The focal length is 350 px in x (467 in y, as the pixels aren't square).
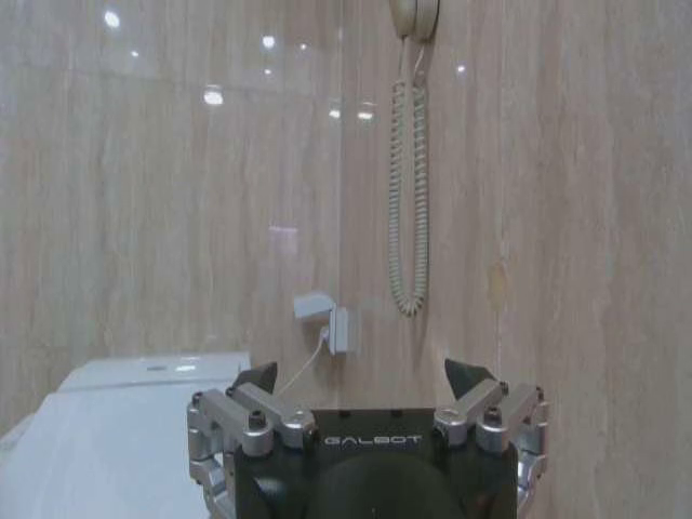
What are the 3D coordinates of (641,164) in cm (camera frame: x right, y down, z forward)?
(14.8, -4.0, 17.8)

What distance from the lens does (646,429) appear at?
0.567 ft

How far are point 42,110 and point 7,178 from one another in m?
0.146

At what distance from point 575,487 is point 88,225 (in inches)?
41.02

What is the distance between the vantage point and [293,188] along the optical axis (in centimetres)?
98.5

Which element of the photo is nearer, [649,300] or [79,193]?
[649,300]

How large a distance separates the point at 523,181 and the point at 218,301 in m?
0.831

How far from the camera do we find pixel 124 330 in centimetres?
88.0

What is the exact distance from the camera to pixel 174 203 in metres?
0.914

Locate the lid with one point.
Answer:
[98, 442]

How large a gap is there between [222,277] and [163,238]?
0.164 metres

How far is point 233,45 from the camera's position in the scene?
959 millimetres

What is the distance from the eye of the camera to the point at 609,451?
0.189 metres

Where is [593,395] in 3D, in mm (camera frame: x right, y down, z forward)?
(139, 54, 200)

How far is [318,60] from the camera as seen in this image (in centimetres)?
101.2

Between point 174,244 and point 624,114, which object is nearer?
point 624,114

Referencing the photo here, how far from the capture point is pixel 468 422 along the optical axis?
0.125m

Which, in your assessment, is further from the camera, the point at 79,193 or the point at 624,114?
the point at 79,193
